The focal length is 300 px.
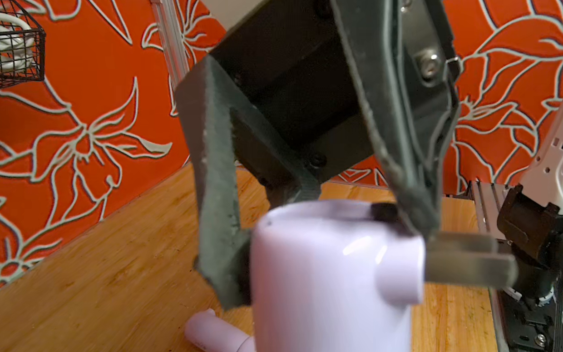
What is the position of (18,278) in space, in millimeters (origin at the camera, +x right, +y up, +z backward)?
(-400, -154, -546)

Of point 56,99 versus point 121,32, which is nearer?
point 56,99

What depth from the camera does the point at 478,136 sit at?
61.0 cm

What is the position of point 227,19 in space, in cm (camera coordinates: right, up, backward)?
(-1.9, 5.6, -12.9)

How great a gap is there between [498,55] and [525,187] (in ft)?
1.092

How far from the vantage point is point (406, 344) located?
0.061m

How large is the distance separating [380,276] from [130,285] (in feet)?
1.752

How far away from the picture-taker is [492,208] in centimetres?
55.1

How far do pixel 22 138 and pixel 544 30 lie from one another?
2.971ft

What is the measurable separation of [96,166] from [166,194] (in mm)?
135

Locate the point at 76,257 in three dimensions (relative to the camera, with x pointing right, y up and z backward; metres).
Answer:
(-0.337, -0.133, -0.579)

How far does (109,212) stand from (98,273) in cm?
20.2

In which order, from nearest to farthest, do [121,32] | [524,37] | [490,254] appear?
[490,254] → [524,37] → [121,32]

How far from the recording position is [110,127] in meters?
0.708

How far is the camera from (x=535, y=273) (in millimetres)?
335

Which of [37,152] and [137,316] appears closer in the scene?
[137,316]

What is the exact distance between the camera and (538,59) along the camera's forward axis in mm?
516

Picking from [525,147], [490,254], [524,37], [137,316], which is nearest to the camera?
[490,254]

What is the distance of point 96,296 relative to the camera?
495mm

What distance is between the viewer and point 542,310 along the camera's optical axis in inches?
13.28

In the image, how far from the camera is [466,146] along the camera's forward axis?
63.0cm

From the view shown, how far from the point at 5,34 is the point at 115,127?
1.094ft
